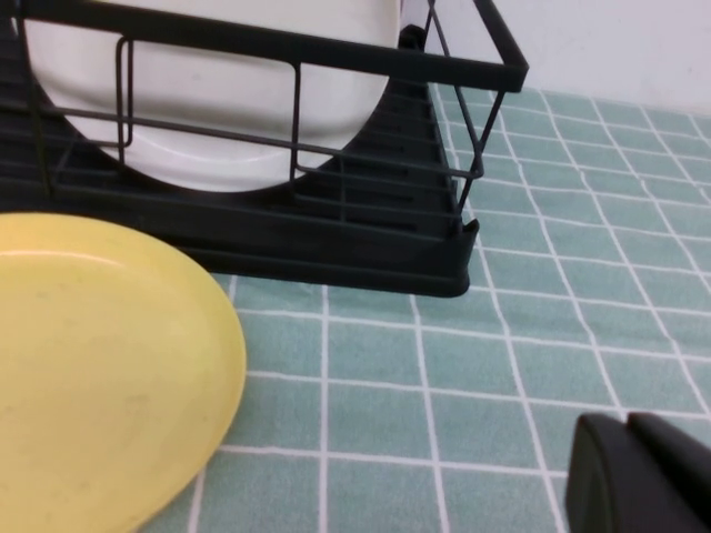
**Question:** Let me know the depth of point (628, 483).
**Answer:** 3.5 inches

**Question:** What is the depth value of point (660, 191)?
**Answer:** 20.8 inches

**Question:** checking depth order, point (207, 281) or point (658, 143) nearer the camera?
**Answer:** point (207, 281)

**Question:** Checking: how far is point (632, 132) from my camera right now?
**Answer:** 23.4 inches

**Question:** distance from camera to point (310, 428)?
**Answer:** 11.9 inches

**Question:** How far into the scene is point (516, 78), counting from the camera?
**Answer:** 12.0 inches

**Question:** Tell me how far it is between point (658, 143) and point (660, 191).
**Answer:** 3.2 inches

